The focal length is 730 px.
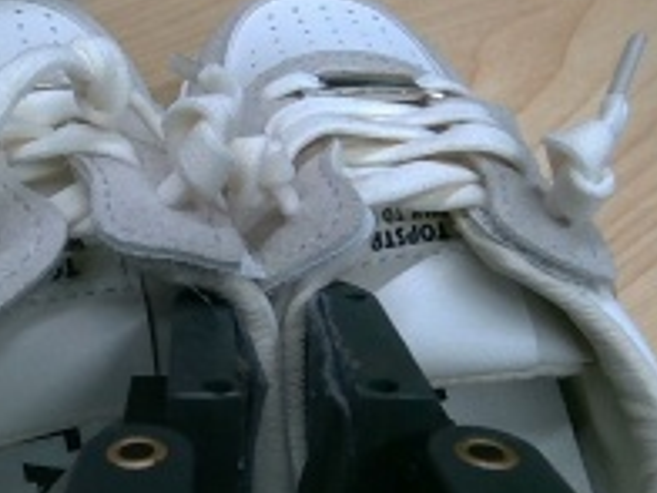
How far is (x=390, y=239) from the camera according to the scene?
0.384 ft

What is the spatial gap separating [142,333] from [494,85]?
0.522 feet

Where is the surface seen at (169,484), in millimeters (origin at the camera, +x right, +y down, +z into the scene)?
(-14, 21, 63)

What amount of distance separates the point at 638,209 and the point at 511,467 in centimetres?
15.8

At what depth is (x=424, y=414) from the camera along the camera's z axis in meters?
0.077

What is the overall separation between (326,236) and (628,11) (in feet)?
0.640

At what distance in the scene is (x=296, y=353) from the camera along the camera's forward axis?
0.097 meters

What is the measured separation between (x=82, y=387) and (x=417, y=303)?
5.1 cm

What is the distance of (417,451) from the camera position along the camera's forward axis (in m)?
0.075

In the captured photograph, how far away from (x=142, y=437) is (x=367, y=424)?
0.023m

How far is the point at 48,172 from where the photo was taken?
0.320ft

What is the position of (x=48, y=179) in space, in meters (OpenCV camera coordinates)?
(-0.039, -0.010, 0.098)

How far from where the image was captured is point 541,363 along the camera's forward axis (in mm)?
114

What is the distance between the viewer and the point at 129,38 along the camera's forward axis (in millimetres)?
207

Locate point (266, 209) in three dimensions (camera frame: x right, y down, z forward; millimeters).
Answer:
(-9, -5, 108)

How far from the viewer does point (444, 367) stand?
11.0cm

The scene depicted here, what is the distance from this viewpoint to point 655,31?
0.254 m

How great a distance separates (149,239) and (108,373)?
20mm
